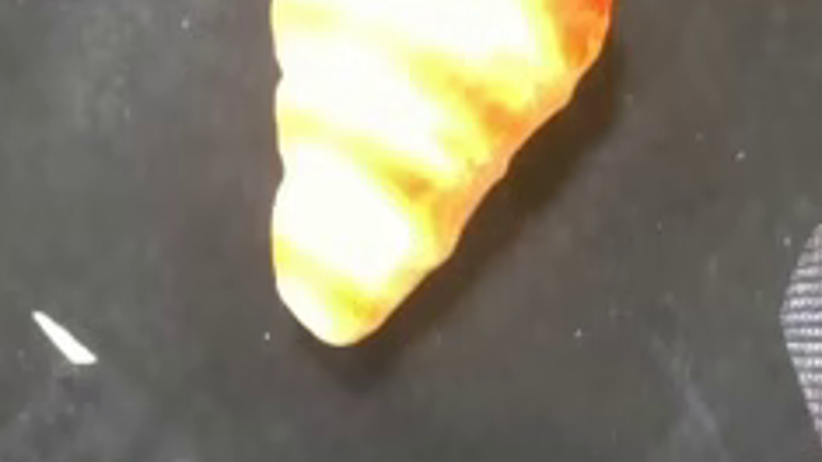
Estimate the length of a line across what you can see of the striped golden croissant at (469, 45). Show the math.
Actual span ≈ 7.5 cm
Endpoints: (276, 50), (598, 43)
Span in pixels = √((598 - 276)² + (50 - 43)²) = 322 px
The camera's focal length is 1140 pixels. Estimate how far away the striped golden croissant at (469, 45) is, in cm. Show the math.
Distance from the camera = focal length · actual span / span in pixels = 1140 · 7.5 / 322 = 26.6 cm
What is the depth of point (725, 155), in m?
0.269
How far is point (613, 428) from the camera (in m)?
0.262
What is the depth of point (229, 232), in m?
0.299
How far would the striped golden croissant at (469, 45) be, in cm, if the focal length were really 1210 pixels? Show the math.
Distance from the camera = focal length · actual span / span in pixels = 1210 · 7.5 / 322 = 28.2 cm
